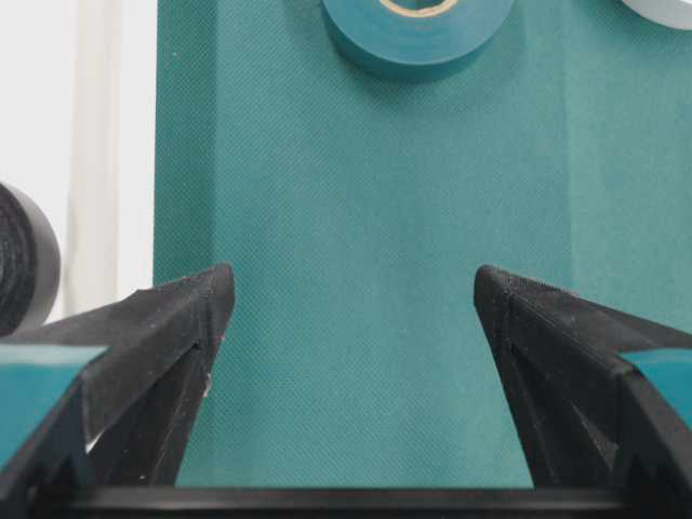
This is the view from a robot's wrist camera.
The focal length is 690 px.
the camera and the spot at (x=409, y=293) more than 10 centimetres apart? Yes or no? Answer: yes
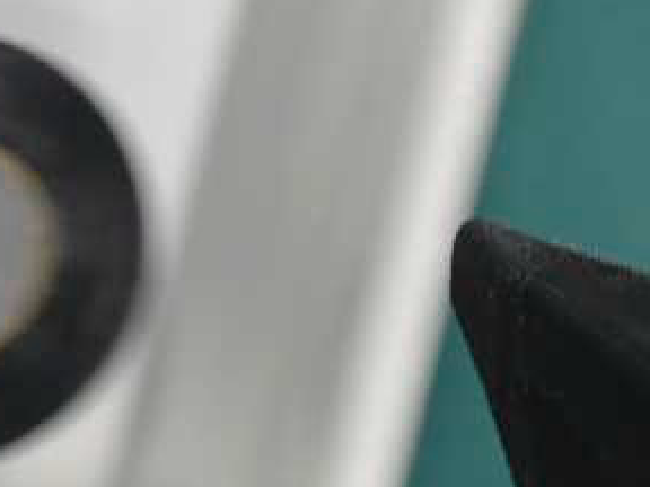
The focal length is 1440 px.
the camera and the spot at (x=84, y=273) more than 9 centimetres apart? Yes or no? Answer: yes
